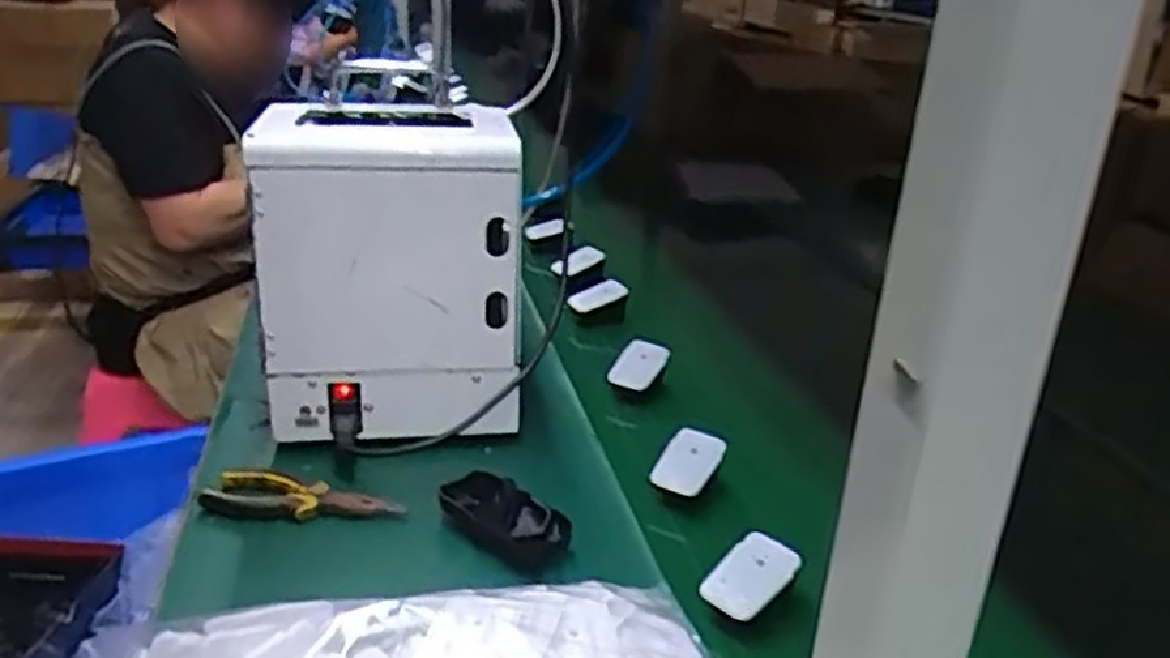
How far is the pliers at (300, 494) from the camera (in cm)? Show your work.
Edge pixels: (198, 501), (405, 509)
Real span across the line of sight ≈ 16.3 cm
Span in pixels = √((405 − 198)² + (509 − 501)²) = 207 px
Focal length ≈ 930 px
Depth = focal length × real span / span in pixels = 930 × 16.3 / 207 = 73.2 cm
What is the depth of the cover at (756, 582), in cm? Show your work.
Edge pixels: (781, 543), (718, 611)
Real span across the line of sight ≈ 6.5 cm
Span in pixels = √((781 − 718)² + (611 − 543)²) = 93 px
Depth = focal length × real span / span in pixels = 930 × 6.5 / 93 = 65.0 cm
